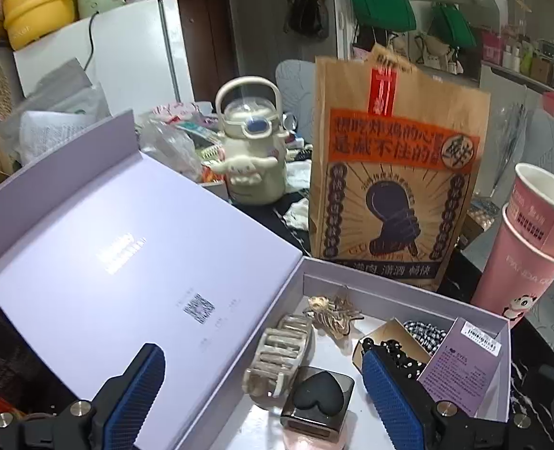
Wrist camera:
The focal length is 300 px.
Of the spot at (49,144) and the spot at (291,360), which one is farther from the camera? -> spot at (49,144)
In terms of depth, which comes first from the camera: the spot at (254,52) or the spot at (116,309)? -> spot at (116,309)
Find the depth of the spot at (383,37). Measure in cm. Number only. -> 150.6
